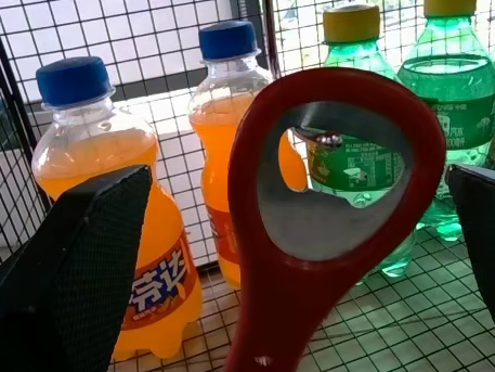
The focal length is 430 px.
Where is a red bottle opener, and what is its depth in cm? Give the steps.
Location: (279, 306)
Edges: (230, 164), (366, 273)
Size in pixels = √((366 − 230)² + (273 − 164)²) = 174 px
Actual size ≈ 3.8 cm
Distance from the camera = focal length × actual size / size in pixels = 430 × 3.8 / 174 = 9.4 cm
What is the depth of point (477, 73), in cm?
25.8
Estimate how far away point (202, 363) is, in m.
0.243
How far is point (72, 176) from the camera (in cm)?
19.0
